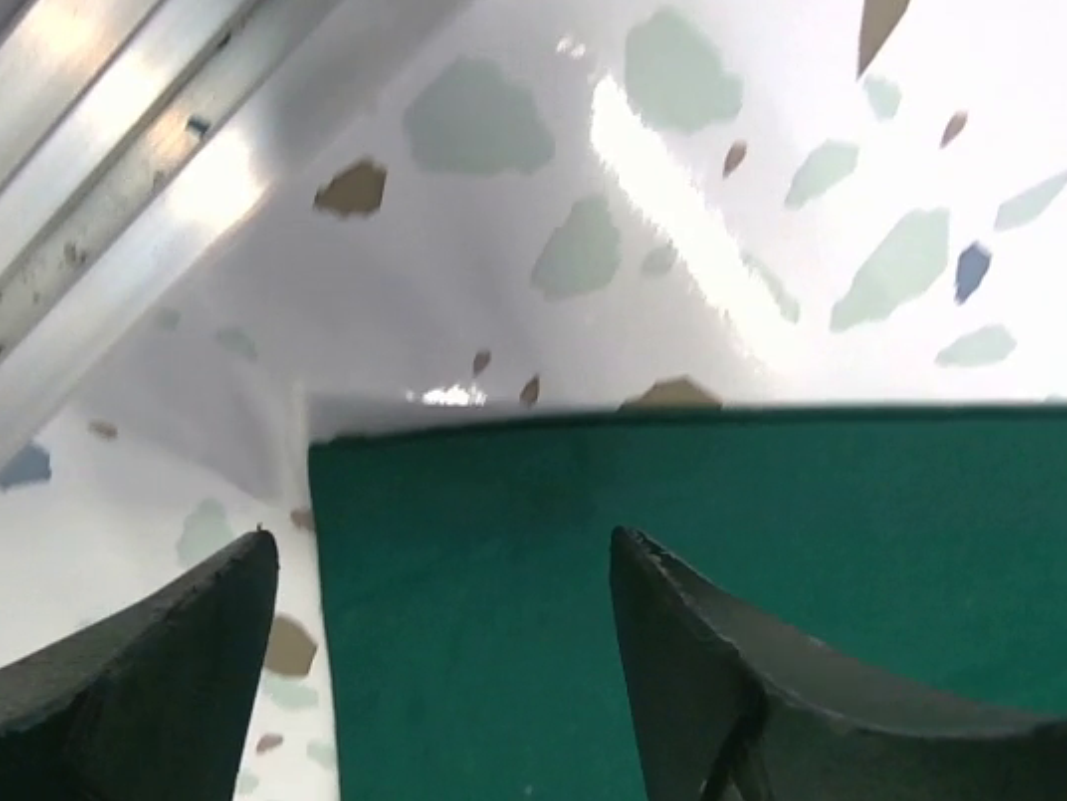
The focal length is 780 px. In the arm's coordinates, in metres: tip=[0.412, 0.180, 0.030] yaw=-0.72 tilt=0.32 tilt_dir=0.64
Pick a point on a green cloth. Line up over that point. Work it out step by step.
Green cloth: at (934, 540)
Where the gripper would land: (443, 498)
Error right in the picture ≈ 0.112 m
Error up in the picture ≈ -0.017 m
Picture right, in the arm's axes = (cos(yaw), sin(yaw)) = (cos(-0.72), sin(-0.72)) = (0.752, -0.659)
Picture up, in the arm's axes = (-sin(yaw), cos(yaw)) = (0.659, 0.752)
Move = error right × picture right + error up × picture up = 0.112 × (0.752, -0.659) + (-0.017) × (0.659, 0.752) = (0.073, -0.087) m
Target = tip + move = (0.412, 0.180) + (0.073, -0.087) = (0.485, 0.093) m
Length of the move = √(0.073² + (-0.087)²) = 0.114 m
Already lined up (within 0.02 m)? 0.114 ≥ 0.02, so no
